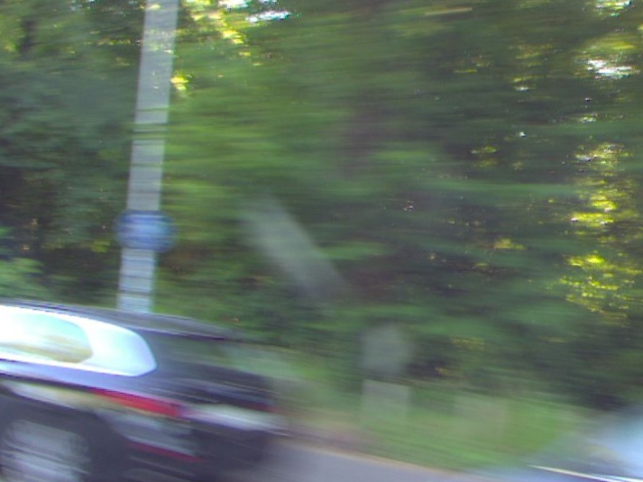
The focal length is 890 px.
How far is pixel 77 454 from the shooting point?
682 centimetres

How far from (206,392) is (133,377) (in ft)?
1.74

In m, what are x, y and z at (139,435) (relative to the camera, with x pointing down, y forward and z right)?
(1.35, 6.62, -1.28)

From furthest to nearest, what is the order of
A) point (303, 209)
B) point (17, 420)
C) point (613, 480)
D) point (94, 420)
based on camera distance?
1. point (303, 209)
2. point (17, 420)
3. point (94, 420)
4. point (613, 480)

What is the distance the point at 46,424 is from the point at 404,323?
5.80m

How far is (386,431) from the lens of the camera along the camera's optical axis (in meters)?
10.8

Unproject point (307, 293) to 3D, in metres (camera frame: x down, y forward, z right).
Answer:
(1.27, 22.96, -0.29)

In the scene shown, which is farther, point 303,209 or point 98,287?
point 98,287

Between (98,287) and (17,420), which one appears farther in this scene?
(98,287)

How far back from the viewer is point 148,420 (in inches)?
260

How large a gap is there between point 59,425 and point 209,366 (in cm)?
144

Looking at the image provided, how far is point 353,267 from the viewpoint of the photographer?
12135 millimetres

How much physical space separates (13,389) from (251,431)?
1.87 m

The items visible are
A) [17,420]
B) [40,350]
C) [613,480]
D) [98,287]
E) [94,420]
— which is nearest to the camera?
[613,480]

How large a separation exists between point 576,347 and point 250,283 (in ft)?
39.7

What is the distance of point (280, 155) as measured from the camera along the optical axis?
38.2ft

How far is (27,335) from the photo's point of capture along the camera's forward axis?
791cm

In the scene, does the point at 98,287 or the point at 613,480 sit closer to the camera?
the point at 613,480

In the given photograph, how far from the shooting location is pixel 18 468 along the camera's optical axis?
7343 mm

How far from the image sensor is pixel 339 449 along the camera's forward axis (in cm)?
1088

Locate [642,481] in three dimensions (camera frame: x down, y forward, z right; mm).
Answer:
(1122, 4077, 1558)

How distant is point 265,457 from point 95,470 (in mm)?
1276

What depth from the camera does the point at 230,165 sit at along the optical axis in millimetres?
12297
